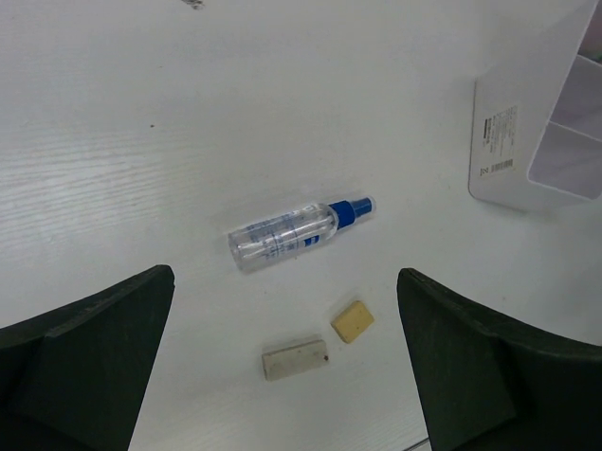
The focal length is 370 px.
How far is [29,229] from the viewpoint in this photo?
0.258 meters

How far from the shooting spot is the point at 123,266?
275mm

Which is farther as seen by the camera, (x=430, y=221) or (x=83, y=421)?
(x=430, y=221)

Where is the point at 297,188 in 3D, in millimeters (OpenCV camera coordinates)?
(-3, -33, 329)

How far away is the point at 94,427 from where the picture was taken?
0.299 ft

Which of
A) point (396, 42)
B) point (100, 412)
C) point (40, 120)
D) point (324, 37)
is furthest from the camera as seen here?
point (396, 42)

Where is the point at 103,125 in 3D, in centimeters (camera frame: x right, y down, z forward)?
(-15.3, -7.7, 28.4)

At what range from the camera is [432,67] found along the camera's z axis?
0.399 meters

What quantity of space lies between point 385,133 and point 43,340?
1.128 ft

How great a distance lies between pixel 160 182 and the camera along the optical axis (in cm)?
29.2

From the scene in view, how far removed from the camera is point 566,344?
0.244 feet

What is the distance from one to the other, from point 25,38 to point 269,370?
31.4cm

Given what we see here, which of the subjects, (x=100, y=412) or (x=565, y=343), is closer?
(x=565, y=343)

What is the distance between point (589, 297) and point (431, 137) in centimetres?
26.7

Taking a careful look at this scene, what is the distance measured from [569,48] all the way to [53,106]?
1.354 feet

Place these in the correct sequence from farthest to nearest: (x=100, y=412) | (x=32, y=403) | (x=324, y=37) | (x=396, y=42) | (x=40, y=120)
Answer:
(x=396, y=42) → (x=324, y=37) → (x=40, y=120) → (x=100, y=412) → (x=32, y=403)

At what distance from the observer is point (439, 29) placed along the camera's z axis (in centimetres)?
41.0

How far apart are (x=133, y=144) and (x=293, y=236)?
14.5cm

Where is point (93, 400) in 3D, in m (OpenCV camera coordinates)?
(-0.052, 0.044, 0.091)

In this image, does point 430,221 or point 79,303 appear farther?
point 430,221

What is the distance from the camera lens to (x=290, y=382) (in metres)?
0.303

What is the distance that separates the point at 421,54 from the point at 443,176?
13.4 centimetres

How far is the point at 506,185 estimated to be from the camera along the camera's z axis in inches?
13.71
